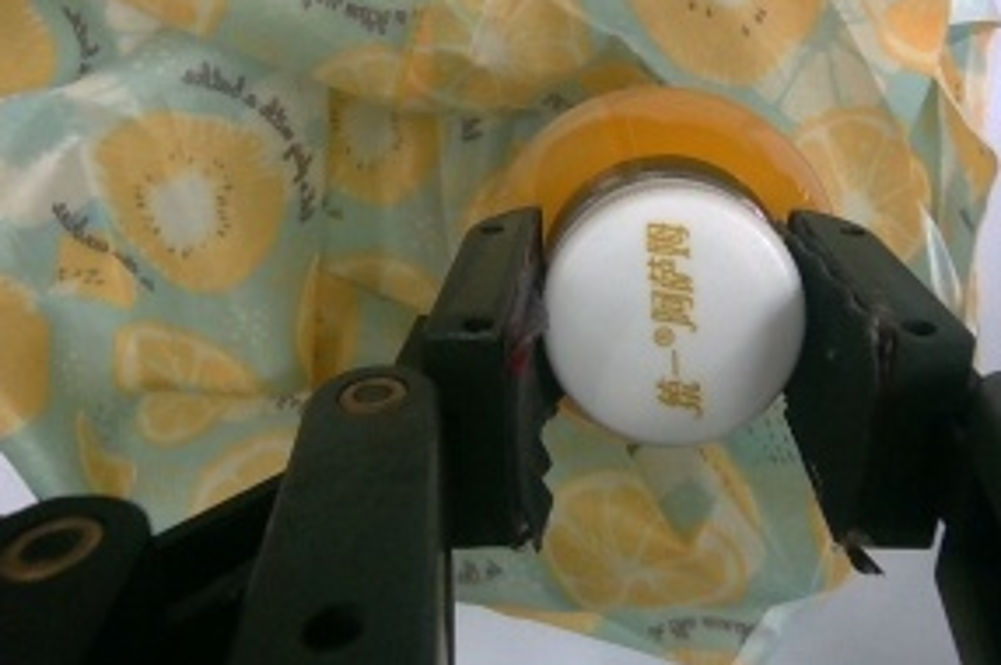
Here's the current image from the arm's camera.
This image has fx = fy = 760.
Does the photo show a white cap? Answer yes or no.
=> yes
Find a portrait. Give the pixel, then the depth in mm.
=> no portrait in this image
